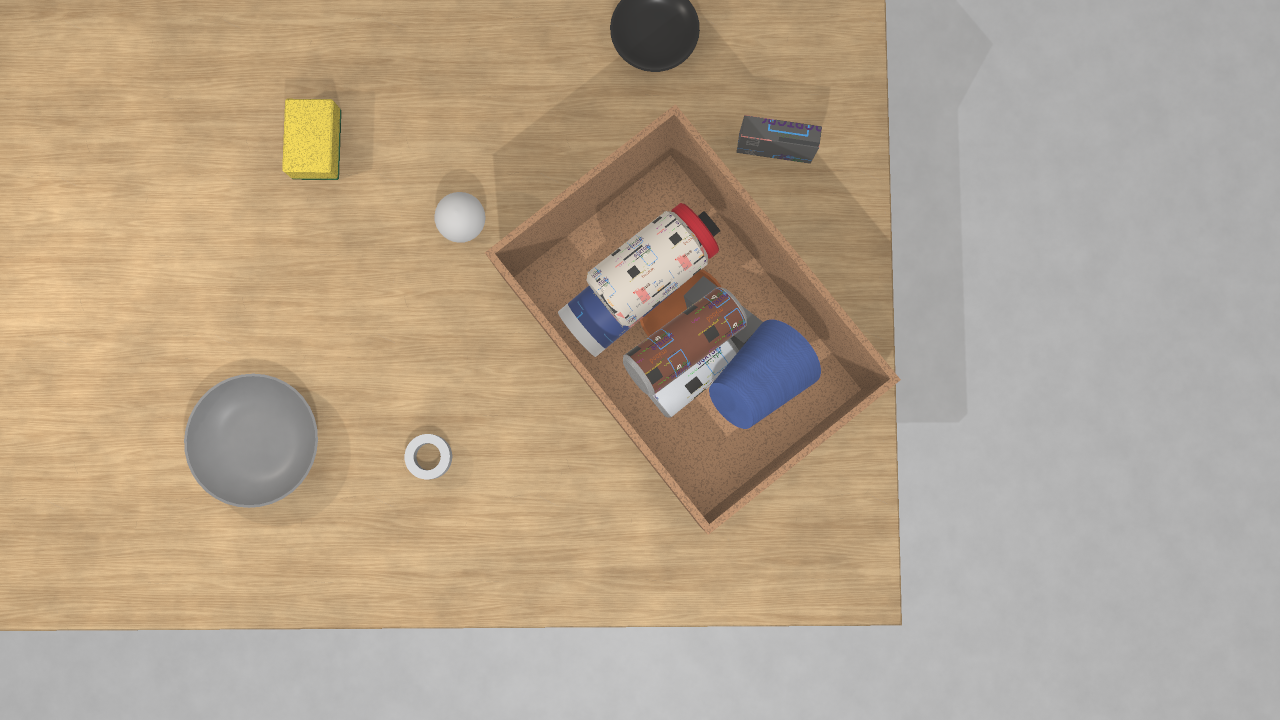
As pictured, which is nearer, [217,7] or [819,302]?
[819,302]

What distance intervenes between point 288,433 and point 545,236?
1.275 feet

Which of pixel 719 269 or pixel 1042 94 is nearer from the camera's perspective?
pixel 719 269

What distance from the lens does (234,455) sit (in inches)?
55.61

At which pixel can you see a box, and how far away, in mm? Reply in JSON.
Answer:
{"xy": [778, 139], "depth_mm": 1377}

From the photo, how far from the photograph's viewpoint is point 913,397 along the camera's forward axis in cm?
221.6

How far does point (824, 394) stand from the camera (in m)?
1.419

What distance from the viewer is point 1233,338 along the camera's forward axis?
2.225 meters

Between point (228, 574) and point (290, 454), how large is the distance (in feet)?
0.517

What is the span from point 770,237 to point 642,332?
22.1 cm

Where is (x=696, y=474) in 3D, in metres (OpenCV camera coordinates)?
(0.067, 0.136, 1.410)

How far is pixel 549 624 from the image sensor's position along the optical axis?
139.8cm

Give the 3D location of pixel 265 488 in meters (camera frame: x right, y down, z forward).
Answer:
(-0.441, 0.151, 1.401)

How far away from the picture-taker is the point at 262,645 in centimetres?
217.6

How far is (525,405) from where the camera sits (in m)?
1.421

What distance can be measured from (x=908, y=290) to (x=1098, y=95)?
1.727 ft

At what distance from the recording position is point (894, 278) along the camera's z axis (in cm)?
223.6
